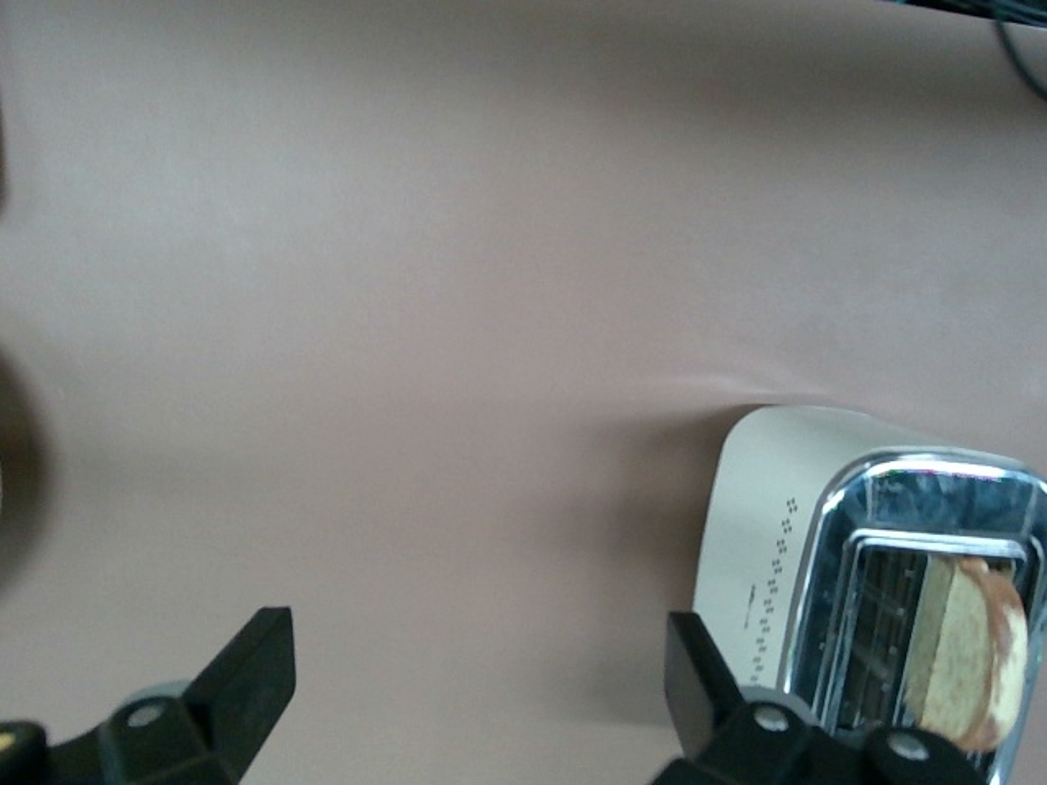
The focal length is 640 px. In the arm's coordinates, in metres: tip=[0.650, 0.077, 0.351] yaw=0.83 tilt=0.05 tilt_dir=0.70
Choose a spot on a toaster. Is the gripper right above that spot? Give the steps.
Toaster: at (769, 540)
Going straight down, the gripper lands at: (489, 416)
Offset right in the picture ≈ 0.178 m
Offset up in the picture ≈ -0.065 m
Picture right, in the arm's axes = (cos(yaw), sin(yaw)) = (cos(0.83), sin(0.83)) = (0.675, 0.738)
Picture up, in the arm's axes = (-sin(yaw), cos(yaw)) = (-0.738, 0.675)
Move = offset right · picture right + offset up · picture up = 0.178 · (0.675, 0.738) + (-0.065) · (-0.738, 0.675) = (0.168, 0.087) m
Goal = tip + move = (0.650, 0.077) + (0.168, 0.087) = (0.818, 0.164) m
Length of the move = √(0.168² + 0.087²) = 0.189 m
Lined up (within 0.02 m)? 0.189 ≥ 0.02, so no
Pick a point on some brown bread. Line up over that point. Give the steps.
Brown bread: at (977, 646)
Going straight down, the gripper lands at: (489, 416)
Offset right in the picture ≈ 0.264 m
Offset up in the picture ≈ -0.103 m
Picture right, in the arm's axes = (cos(yaw), sin(yaw)) = (cos(0.83), sin(0.83)) = (0.675, 0.738)
Picture up, in the arm's axes = (-sin(yaw), cos(yaw)) = (-0.738, 0.675)
Move = offset right · picture right + offset up · picture up = 0.264 · (0.675, 0.738) + (-0.103) · (-0.738, 0.675) = (0.254, 0.125) m
Goal = tip + move = (0.650, 0.077) + (0.254, 0.125) = (0.904, 0.202) m
Length of the move = √(0.254² + 0.125²) = 0.283 m
Lined up before the move (within 0.02 m)? 0.283 ≥ 0.02, so no
